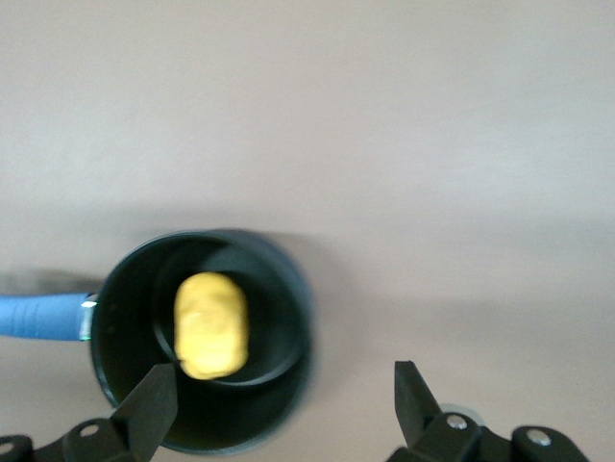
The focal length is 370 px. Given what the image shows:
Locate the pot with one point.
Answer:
[126, 385]

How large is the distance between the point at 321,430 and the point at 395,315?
13.4cm

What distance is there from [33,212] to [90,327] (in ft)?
0.532

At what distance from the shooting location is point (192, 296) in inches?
11.75

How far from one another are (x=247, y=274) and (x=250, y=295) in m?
0.020

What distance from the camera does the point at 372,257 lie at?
0.335 meters

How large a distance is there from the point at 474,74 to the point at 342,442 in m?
0.354

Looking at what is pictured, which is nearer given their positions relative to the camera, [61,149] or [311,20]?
[311,20]

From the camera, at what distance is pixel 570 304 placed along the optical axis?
32.7 centimetres

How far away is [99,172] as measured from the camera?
34.4 centimetres

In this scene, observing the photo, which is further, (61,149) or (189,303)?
(61,149)

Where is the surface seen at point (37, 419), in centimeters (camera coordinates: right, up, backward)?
(-27.6, -18.9, -37.4)

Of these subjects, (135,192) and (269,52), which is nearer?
(269,52)

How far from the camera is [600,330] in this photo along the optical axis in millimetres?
328

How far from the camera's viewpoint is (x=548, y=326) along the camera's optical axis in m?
0.331

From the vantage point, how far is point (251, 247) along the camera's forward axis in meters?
0.256

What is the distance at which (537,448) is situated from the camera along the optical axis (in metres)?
0.091

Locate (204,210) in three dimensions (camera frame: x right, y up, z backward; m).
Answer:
(-0.097, 0.020, -0.341)
